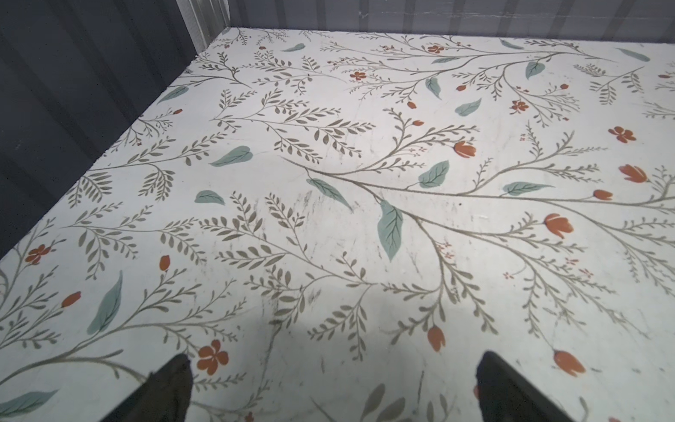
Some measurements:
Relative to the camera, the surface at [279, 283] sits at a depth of one hundred sixty millimetres.
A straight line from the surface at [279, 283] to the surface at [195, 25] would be three hundred eighty-five millimetres long.
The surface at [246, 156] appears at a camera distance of two hundred twenty-two millimetres.
